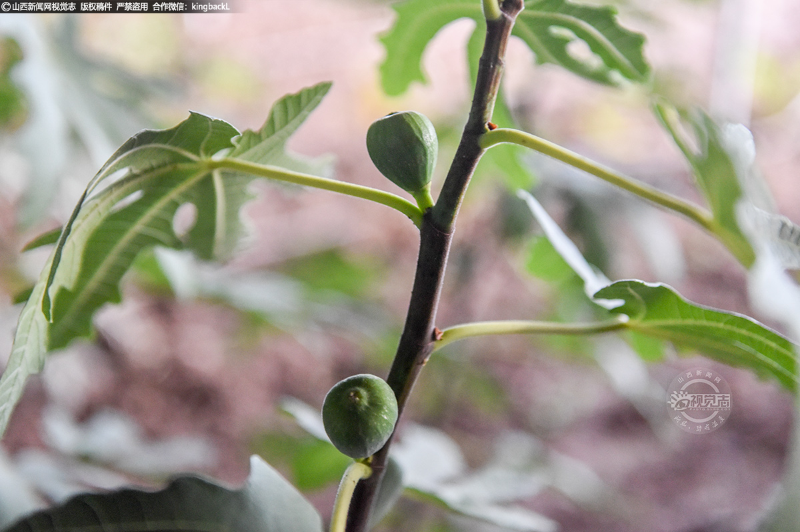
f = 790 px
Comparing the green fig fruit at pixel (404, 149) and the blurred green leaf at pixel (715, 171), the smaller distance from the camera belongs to the green fig fruit.
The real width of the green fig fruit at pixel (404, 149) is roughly 0.8 inches.
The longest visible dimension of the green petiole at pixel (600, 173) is 3.4 inches.
